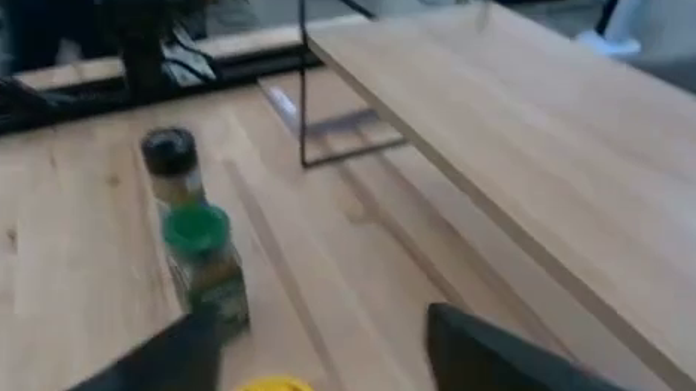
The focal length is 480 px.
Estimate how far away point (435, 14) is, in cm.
45.8
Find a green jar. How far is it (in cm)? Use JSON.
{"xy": [197, 225], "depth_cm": 31.4}
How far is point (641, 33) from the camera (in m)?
2.71
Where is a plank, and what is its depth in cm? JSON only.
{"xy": [592, 158], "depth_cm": 28.0}
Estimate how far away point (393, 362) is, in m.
0.36
